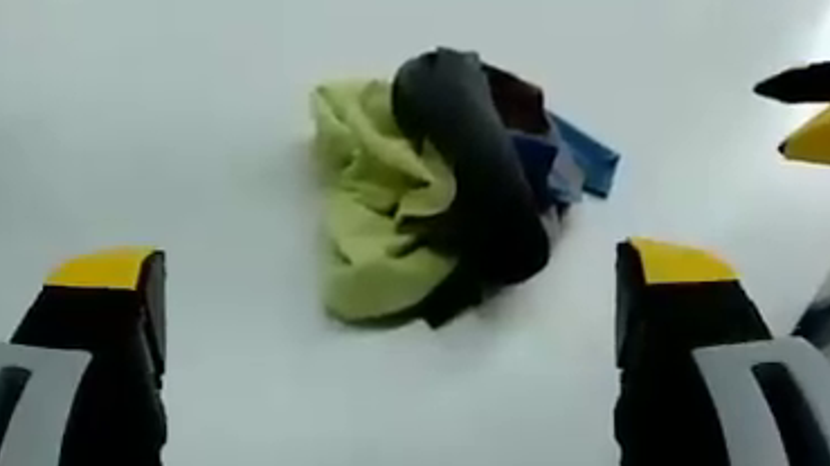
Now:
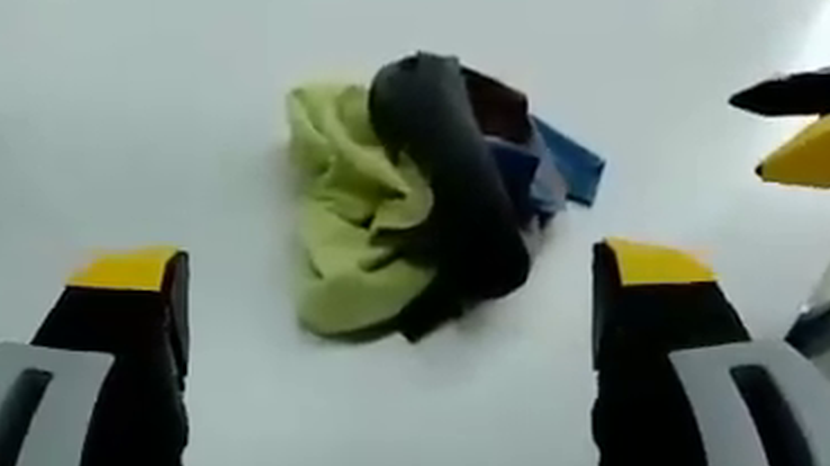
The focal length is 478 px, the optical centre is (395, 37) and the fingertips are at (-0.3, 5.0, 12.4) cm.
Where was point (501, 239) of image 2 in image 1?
[523, 226]
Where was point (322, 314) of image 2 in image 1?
[348, 301]
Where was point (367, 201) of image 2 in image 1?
[392, 191]
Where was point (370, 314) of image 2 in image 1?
[395, 300]
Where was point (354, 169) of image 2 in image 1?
[378, 161]
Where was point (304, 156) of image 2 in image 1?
[328, 150]
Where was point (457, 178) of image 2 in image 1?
[481, 170]
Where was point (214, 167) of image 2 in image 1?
[225, 166]
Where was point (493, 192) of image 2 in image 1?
[515, 182]
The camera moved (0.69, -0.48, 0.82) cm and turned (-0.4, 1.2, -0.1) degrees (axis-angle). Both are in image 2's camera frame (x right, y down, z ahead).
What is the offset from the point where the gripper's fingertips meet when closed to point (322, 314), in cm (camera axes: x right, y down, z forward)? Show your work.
Same point in image 1: (348, 301)
Lens distortion: too large to triangulate
Depth ≈ 20.3 cm
Right of the camera ≈ -3.5 cm
Down from the camera ≈ 13.5 cm
Offset = (right, down, depth) − fingertips = (-3.5, 13.5, 20.3) − (-0.3, 5.0, 12.4) = (-3.2, 8.5, 7.9) cm
Between the fingers? no
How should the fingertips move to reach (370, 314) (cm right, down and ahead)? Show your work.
Same point in image 1: (395, 300)
Lens distortion: too large to triangulate
Depth ≈ 20.8 cm
Right of the camera ≈ -1.3 cm
Down from the camera ≈ 13.7 cm
Offset = (right, down, depth) − fingertips = (-1.3, 13.7, 20.8) − (-0.3, 5.0, 12.4) = (-1.0, 8.7, 8.4) cm
Between the fingers? no
